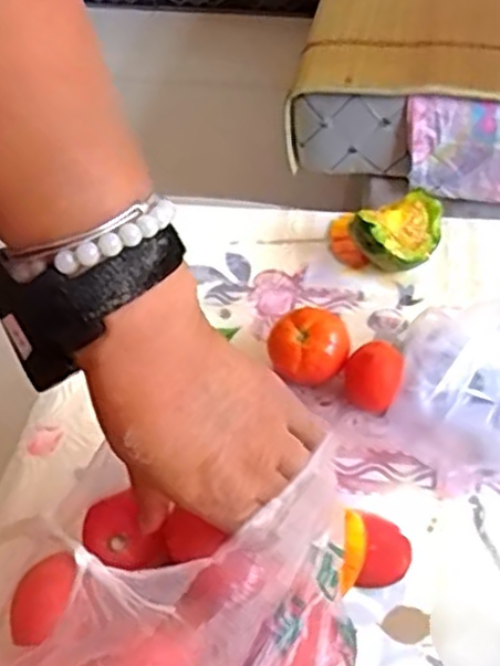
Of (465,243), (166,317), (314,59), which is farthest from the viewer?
(314,59)

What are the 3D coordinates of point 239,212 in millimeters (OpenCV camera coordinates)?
(-10, -114, 714)

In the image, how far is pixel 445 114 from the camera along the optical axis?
917mm

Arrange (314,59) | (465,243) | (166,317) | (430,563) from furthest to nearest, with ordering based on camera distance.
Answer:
(314,59)
(465,243)
(430,563)
(166,317)

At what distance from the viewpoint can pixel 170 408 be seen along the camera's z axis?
1.113 feet

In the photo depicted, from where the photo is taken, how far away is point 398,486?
51.8 cm

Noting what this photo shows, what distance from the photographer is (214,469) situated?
353 mm

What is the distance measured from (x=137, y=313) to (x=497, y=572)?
0.301m

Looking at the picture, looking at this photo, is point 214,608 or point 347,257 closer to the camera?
point 214,608

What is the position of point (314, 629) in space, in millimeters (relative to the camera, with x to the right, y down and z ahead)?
(34, 153, 398)

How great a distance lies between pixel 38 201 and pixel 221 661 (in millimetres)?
221

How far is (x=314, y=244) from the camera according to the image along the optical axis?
2.229ft

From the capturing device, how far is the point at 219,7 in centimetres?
202.0

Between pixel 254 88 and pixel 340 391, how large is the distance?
1.524m

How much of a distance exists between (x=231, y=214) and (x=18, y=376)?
2.700 feet

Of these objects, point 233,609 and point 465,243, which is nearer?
point 233,609

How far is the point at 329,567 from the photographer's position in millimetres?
418

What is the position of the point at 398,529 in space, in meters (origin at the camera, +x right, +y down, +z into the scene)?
(0.098, 0.129, 0.500)

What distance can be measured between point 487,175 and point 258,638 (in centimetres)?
76.1

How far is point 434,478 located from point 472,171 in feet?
1.902

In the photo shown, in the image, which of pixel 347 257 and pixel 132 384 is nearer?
pixel 132 384

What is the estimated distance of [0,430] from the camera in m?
1.385

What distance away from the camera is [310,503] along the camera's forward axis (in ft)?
1.284
